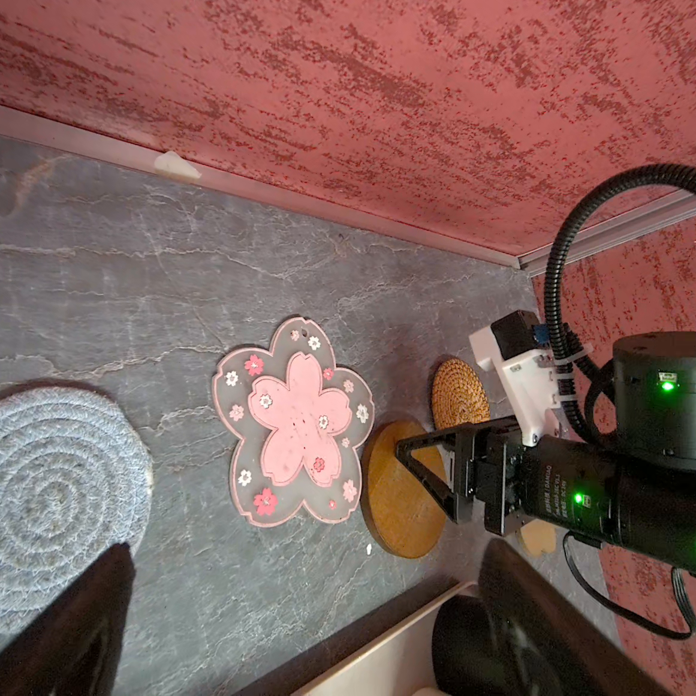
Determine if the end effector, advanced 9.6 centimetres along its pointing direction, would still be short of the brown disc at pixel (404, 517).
yes
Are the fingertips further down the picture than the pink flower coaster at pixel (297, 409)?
Yes.
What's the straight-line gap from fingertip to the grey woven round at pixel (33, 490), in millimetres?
Around 178 millimetres to the grey woven round at pixel (33, 490).
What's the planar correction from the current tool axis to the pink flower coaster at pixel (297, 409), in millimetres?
The in-plane displacement from the gripper axis to the pink flower coaster at pixel (297, 409) amounts to 7 millimetres to the left and 107 millimetres down.
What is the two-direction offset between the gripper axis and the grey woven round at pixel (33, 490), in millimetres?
In gripper coordinates, pointing the fingers straight at the grey woven round at pixel (33, 490) calls for a shift of 138 millimetres to the left and 71 millimetres down.
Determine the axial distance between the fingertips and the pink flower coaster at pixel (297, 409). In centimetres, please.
Around 19.8 centimetres to go.
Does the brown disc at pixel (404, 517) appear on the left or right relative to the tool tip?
The answer is right.
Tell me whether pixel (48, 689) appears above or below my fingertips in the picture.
Pixel (48, 689) appears below the fingertips in the picture.
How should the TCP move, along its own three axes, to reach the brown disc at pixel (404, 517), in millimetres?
In the gripper frame, the offset from the fingertips to the brown disc at pixel (404, 517) is 86 millimetres to the right, 204 millimetres down and 183 millimetres forward.
